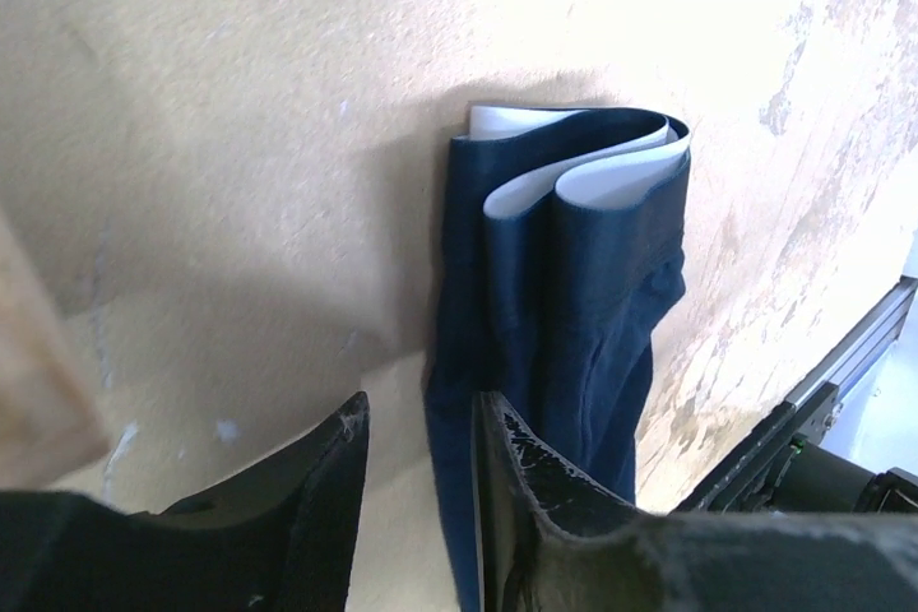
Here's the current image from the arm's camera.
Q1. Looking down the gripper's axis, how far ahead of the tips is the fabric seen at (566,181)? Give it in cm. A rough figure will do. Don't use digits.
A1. three centimetres

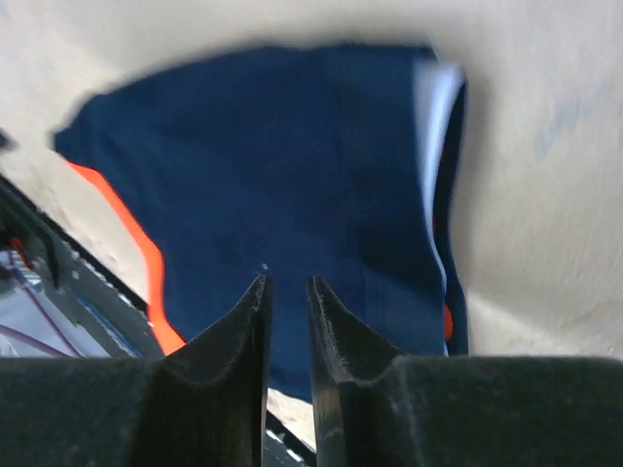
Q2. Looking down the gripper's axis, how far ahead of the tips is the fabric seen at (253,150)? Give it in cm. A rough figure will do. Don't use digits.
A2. six centimetres

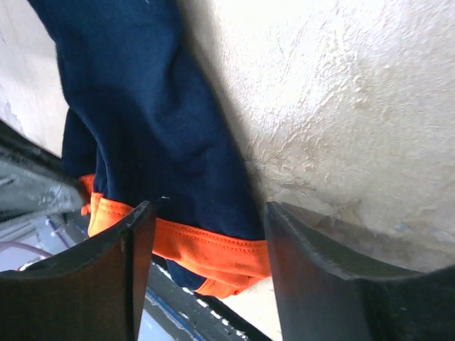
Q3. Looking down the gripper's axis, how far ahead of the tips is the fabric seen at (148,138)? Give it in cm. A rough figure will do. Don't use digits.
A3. three centimetres

